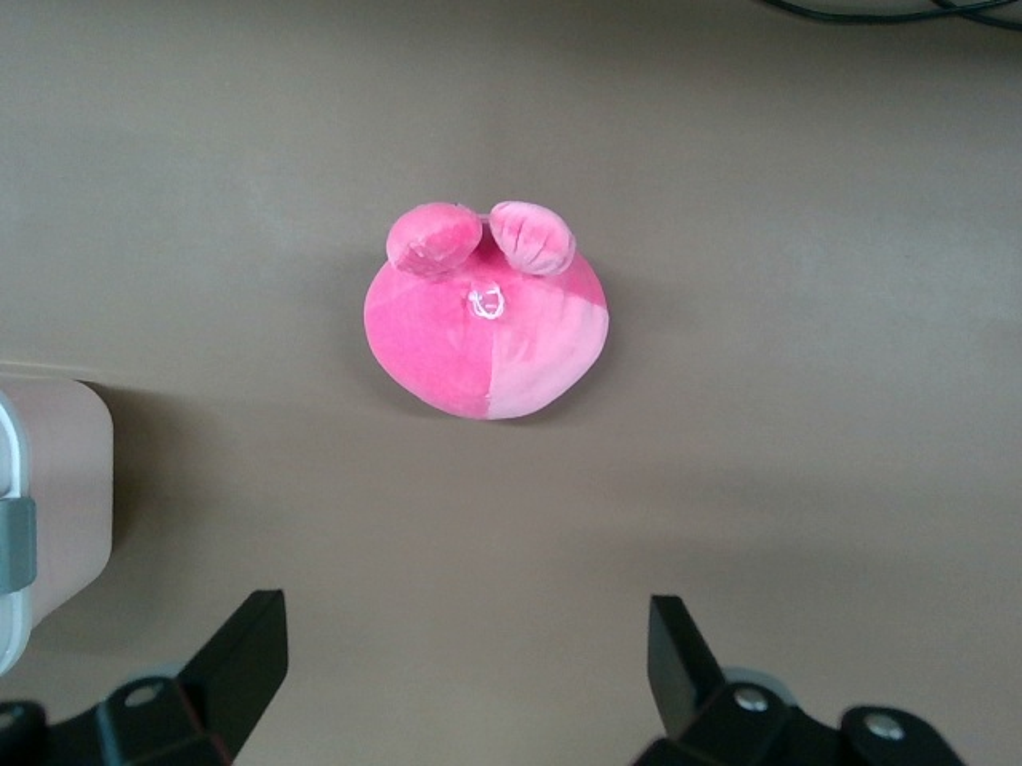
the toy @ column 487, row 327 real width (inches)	7.2
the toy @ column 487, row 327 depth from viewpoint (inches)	15.9
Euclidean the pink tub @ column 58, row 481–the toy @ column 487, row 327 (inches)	14.0
